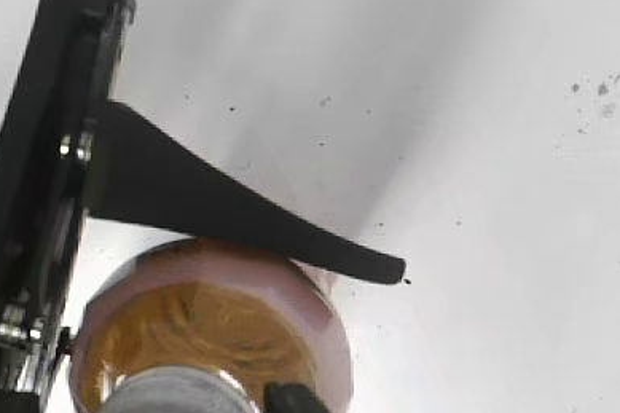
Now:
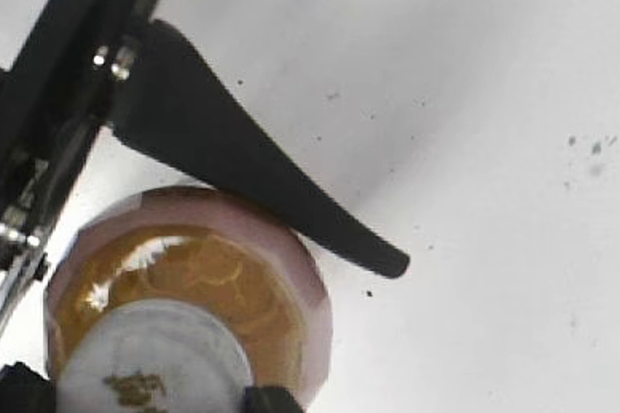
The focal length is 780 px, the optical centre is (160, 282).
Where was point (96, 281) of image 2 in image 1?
[106, 355]
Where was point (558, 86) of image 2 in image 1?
[548, 37]
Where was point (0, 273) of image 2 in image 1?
[26, 358]
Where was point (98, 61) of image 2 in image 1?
[63, 150]
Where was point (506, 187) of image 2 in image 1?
[519, 147]
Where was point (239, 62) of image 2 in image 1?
[227, 91]
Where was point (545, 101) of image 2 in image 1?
[538, 54]
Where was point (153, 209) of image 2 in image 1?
[146, 273]
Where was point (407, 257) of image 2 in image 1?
[402, 262]
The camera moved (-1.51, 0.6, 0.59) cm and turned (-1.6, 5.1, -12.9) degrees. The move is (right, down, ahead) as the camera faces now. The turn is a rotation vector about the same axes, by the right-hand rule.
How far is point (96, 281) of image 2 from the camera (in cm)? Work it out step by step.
In image 1: (106, 355)
Lens distortion: small
With the camera's turn undone = (106, 355) rotated by (1.6, -5.1, 12.9) degrees = (24, 312)
Shift in x = 24 − 96 = -72 px
Pixels from centre = 24 − 160 = -136 px
Depth = (focal length × move right − pixels from centre × move ahead) ÷ shift = (780 × (-1.51) − (-136) × 0.59) ÷ (-72) = (-1177.8 − (-80.24)) ÷ (-72) = -1097.56 ÷ (-72) = 15.2 cm
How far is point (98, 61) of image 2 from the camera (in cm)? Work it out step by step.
In image 1: (63, 150)
Lens distortion: small
With the camera's turn undone = (63, 150) rotated by (1.6, -5.1, 12.9) degrees = (27, 99)
Shift in x = 27 − 98 = -71 px
Pixels from centre = 27 − 160 = -133 px
Depth = (focal length × move right − pixels from centre × move ahead) ÷ shift = (780 × (-1.51) − (-133) × 0.59) ÷ (-71) = (-1177.8 − (-78.47)) ÷ (-71) = -1099.33 ÷ (-71) = 15.5 cm
